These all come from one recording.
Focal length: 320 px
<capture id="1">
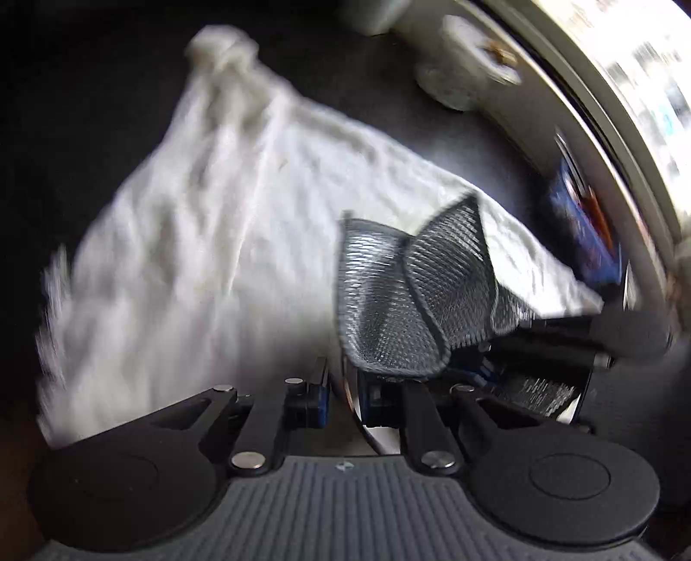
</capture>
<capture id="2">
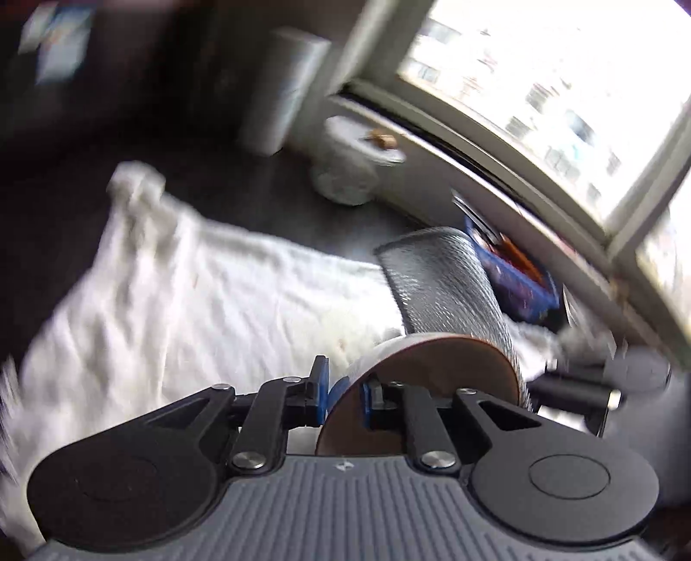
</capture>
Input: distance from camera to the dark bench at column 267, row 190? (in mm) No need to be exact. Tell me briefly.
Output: About 332 millimetres.
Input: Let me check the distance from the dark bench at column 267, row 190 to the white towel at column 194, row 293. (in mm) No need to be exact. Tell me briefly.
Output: roughly 169 millimetres
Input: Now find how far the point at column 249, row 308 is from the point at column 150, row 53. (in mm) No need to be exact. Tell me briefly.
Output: Around 314 millimetres, point to point.
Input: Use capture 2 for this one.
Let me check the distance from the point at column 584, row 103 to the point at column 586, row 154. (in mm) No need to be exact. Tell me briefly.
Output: Approximately 92 millimetres.
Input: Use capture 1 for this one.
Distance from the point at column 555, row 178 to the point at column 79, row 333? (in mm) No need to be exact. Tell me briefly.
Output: About 458 millimetres, straight-line.
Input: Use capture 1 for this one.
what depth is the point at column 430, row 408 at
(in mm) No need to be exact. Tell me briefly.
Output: Somewhere near 81 millimetres.
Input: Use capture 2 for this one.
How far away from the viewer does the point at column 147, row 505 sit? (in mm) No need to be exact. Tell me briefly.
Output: 38 millimetres or so.
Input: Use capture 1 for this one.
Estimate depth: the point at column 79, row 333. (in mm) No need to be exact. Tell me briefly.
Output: Somewhere near 118 millimetres.
